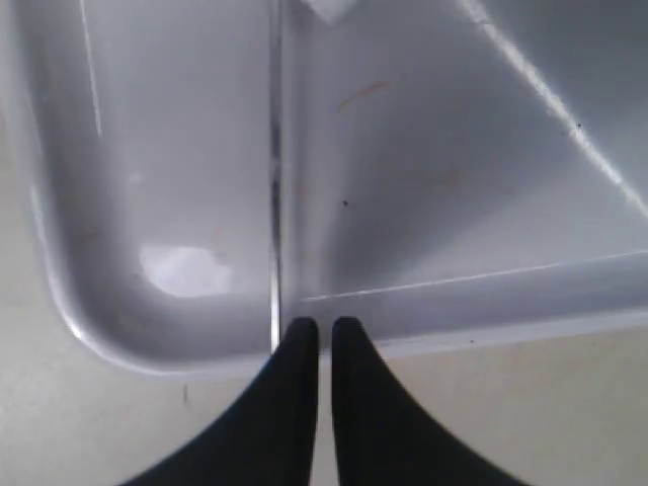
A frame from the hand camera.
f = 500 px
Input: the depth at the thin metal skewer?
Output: ~13.4 centimeters
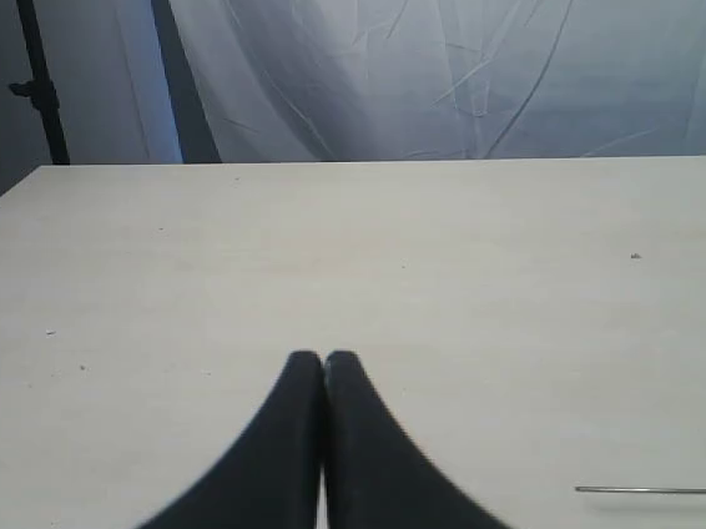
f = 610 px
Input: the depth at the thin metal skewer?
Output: ~31.0 centimeters
